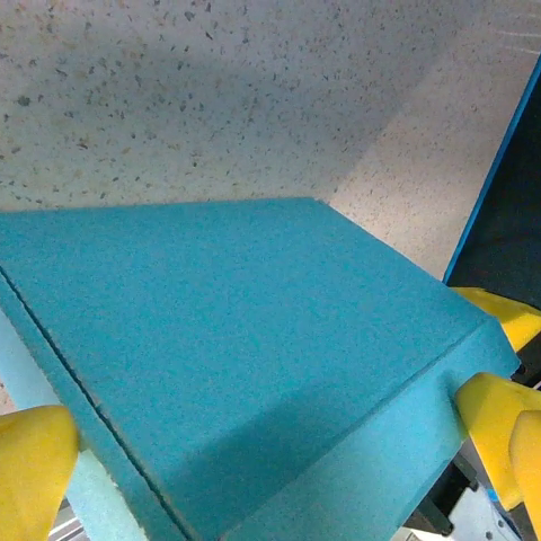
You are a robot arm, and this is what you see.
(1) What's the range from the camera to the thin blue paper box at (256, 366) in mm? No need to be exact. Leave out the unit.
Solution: 128
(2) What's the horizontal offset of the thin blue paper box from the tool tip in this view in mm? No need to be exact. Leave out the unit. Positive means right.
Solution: -10
